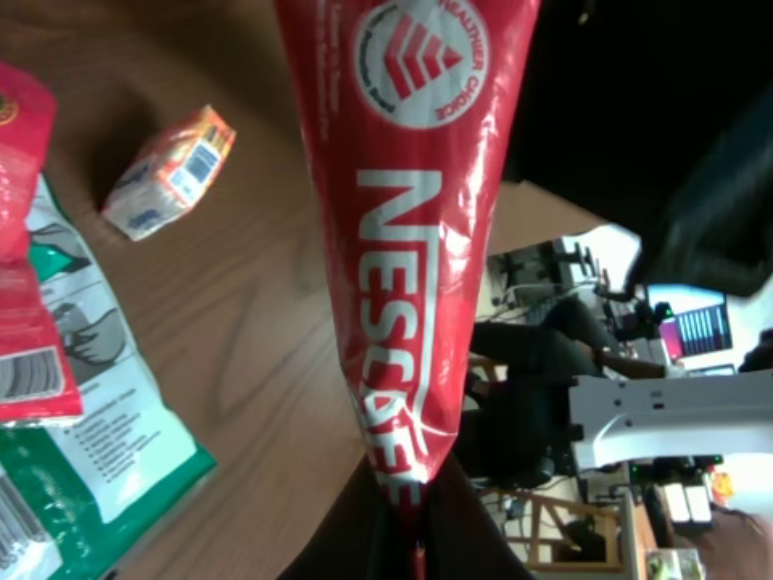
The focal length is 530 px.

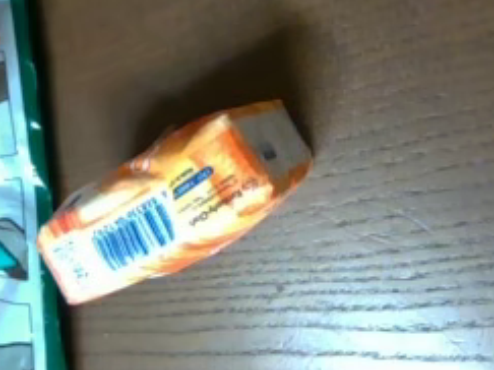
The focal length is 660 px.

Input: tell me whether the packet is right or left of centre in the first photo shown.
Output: Left
